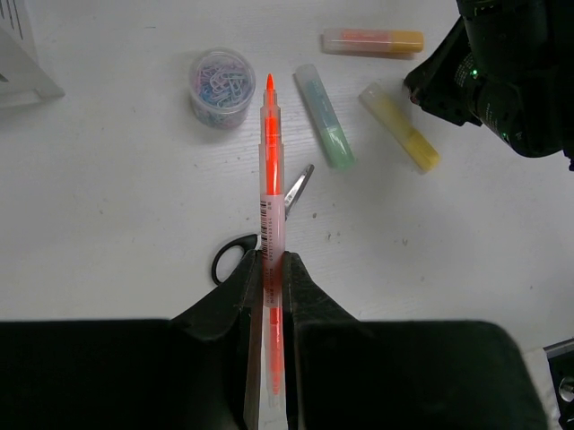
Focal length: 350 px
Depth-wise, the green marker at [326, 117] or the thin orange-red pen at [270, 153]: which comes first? thin orange-red pen
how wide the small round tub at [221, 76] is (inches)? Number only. 2.2
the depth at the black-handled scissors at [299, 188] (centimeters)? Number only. 37.0
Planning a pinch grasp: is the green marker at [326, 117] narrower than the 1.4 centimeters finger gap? no
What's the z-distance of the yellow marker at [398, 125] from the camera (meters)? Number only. 0.390
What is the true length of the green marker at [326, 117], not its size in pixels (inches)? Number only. 4.6
